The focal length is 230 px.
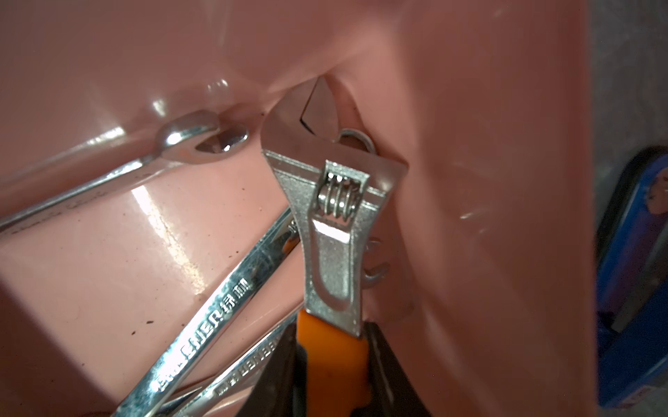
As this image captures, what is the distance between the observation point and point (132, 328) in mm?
116

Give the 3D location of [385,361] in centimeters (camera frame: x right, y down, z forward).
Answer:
(1.8, 4.7, 7.4)

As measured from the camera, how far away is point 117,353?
0.118 metres

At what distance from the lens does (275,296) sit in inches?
4.85

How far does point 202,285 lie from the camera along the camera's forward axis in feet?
0.379

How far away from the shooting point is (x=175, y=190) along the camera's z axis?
10.2 cm

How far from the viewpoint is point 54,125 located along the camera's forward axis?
0.092m

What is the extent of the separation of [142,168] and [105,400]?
12.2cm

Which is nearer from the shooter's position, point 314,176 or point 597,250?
point 314,176

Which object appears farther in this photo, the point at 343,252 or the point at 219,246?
the point at 219,246

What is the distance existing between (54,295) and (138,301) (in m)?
0.034

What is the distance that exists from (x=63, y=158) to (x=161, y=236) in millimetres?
46

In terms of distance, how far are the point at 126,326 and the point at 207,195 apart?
0.249ft

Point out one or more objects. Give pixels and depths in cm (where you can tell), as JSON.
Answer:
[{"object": "box wall", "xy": [488, 180]}, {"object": "adjustable wrench", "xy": [335, 234], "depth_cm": 7.9}]

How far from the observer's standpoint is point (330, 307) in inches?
2.94

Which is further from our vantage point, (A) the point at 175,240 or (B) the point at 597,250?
(B) the point at 597,250

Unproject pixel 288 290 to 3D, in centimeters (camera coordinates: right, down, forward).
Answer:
(-2.1, 4.2, 12.4)

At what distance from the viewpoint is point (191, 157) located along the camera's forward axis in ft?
0.312
